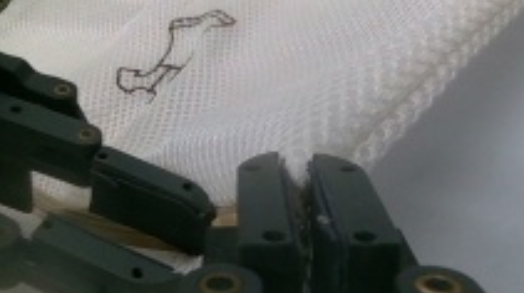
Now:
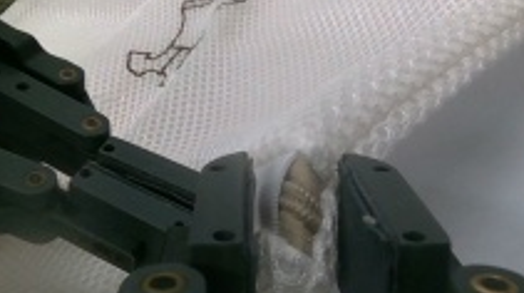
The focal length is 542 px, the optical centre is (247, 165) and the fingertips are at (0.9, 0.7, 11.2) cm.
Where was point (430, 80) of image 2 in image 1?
[409, 93]
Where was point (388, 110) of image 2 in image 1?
[371, 128]
